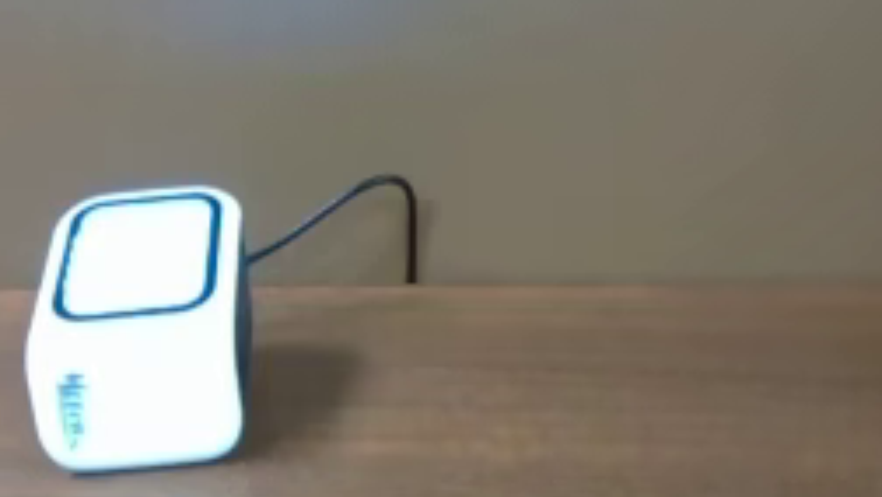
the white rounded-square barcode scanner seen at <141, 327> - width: 9.3 cm.
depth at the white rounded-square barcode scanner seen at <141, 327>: 48.2 cm.
